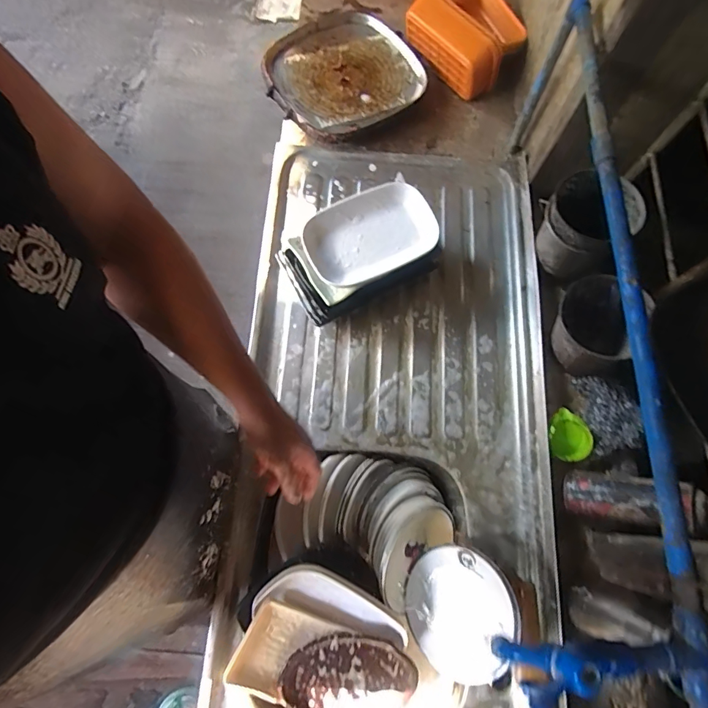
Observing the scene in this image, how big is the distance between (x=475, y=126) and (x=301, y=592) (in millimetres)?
944

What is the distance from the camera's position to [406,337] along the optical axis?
0.80 metres

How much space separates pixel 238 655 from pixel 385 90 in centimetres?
103.6

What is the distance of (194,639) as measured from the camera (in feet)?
3.95

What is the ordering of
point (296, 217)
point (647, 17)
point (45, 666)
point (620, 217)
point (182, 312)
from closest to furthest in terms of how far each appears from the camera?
1. point (45, 666)
2. point (182, 312)
3. point (620, 217)
4. point (647, 17)
5. point (296, 217)

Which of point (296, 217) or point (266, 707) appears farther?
point (296, 217)

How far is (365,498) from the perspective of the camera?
73.7 cm

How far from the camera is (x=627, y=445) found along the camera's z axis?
2.304 ft

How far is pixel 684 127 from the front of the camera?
68.8 cm

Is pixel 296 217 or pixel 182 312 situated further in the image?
pixel 296 217

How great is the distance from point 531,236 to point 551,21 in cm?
38.7

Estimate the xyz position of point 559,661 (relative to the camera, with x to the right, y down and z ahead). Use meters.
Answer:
(0.162, 0.242, 0.349)

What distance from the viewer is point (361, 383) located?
30.47 inches

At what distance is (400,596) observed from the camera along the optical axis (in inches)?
25.64

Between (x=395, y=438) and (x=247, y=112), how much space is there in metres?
1.50

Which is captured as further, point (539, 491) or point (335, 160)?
point (335, 160)

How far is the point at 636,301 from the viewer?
0.49 metres

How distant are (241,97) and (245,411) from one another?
5.320ft

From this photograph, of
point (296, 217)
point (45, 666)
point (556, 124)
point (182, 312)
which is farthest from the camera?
point (296, 217)

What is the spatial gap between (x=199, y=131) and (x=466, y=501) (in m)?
1.72

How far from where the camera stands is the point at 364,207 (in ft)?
2.58

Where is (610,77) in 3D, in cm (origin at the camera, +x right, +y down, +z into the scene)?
(39.0, -42.0, 67.2)

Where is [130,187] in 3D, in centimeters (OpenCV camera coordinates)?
(-20.9, -15.6, 41.4)
